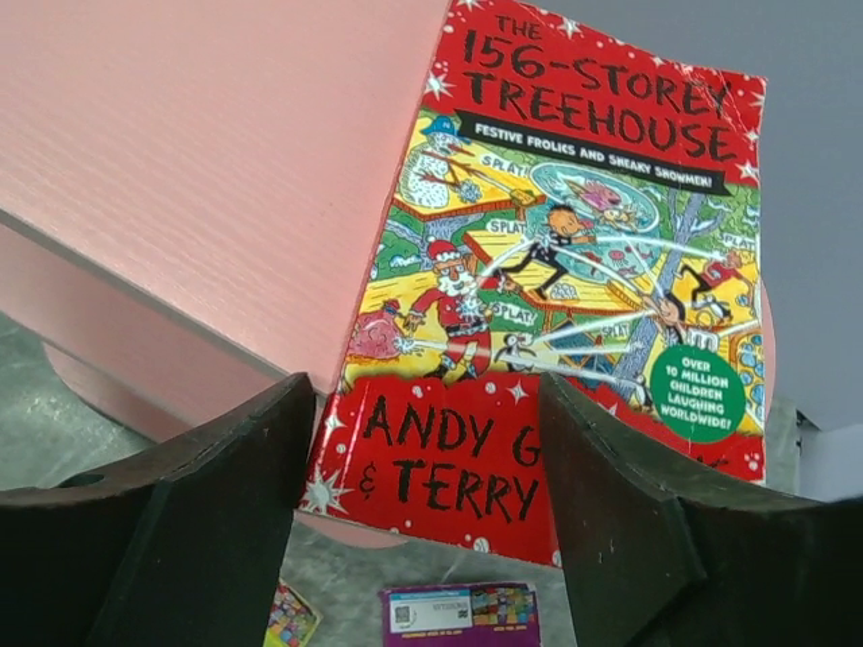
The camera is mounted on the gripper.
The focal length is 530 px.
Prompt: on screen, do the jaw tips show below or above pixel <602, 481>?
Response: above

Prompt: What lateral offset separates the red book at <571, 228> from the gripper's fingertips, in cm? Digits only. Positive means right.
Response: +5

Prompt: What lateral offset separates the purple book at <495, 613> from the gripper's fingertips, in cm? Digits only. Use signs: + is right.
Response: +5

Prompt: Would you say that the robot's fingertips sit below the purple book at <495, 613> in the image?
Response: no

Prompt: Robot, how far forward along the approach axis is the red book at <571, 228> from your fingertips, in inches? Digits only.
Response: 2

